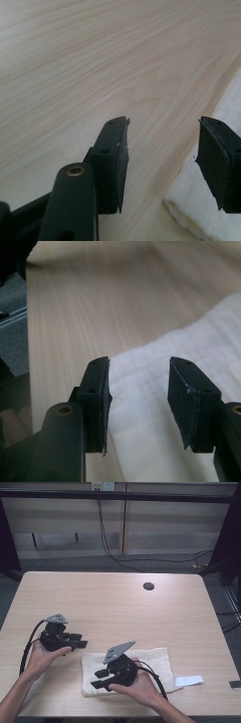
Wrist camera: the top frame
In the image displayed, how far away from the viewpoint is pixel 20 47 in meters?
0.18

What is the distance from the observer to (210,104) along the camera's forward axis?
19.6 cm

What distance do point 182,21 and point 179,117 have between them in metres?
0.14

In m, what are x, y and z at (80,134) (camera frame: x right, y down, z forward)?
(-0.027, 0.009, 0.156)

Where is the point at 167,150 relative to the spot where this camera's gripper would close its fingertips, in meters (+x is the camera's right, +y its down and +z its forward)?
(0.014, 0.016, 0.050)

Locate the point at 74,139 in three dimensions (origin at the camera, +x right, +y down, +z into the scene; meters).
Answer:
(-0.031, 0.013, 0.153)

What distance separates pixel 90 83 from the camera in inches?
7.13

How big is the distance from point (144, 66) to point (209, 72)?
7.2cm

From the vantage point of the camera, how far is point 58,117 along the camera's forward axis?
16.0 centimetres

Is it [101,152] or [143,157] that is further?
[143,157]

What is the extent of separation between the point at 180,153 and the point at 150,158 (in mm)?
25

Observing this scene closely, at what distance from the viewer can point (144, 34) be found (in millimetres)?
229

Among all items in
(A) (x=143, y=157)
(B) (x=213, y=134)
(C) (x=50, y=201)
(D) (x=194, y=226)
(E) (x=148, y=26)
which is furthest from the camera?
(E) (x=148, y=26)

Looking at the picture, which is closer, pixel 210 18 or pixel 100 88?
pixel 100 88

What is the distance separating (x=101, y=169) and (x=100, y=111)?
0.10 metres

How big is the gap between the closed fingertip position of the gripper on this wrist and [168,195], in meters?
0.05

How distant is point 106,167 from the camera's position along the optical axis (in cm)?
7.4

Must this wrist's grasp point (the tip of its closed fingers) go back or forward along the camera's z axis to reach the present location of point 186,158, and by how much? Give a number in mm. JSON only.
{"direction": "forward", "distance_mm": 49}

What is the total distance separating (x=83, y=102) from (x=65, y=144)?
0.119 feet

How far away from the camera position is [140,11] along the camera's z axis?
251mm

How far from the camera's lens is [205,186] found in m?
0.15

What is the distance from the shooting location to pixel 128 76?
0.635ft

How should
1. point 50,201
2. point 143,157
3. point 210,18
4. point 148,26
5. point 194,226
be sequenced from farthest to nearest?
point 210,18
point 148,26
point 143,157
point 194,226
point 50,201

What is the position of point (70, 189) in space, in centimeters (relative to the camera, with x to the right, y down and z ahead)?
(-1.4, 1.9, 6.3)

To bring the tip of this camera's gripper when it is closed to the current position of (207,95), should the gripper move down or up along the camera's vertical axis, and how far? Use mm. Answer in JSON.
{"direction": "up", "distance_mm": 31}

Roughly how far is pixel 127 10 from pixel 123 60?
0.265 feet

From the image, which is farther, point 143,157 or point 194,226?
point 143,157
